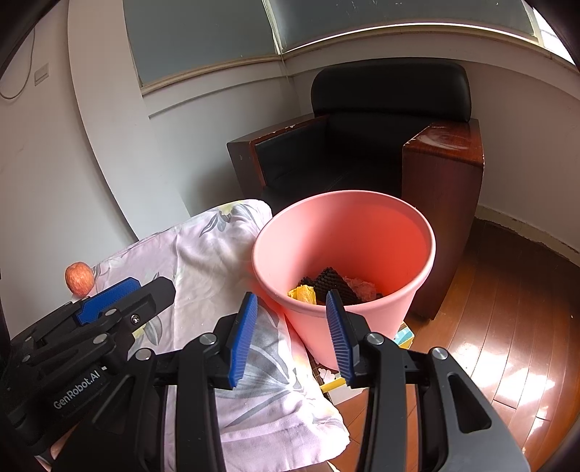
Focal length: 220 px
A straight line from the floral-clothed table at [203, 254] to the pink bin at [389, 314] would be 12 inches long.
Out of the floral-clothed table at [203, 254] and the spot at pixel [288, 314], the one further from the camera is the floral-clothed table at [203, 254].
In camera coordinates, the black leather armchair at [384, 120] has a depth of 32 inches.
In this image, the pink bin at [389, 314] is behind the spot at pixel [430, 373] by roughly 5 inches.
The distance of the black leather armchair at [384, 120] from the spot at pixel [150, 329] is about 41 inches.
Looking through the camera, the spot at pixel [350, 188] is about 27 inches away.
